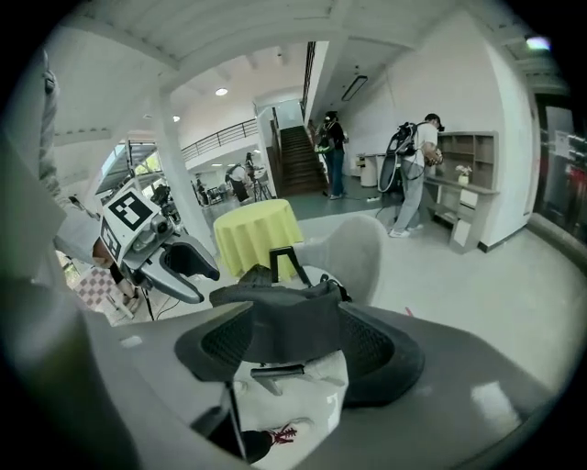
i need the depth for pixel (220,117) 4.95 m
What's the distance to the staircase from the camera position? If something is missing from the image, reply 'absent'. 4.27 m
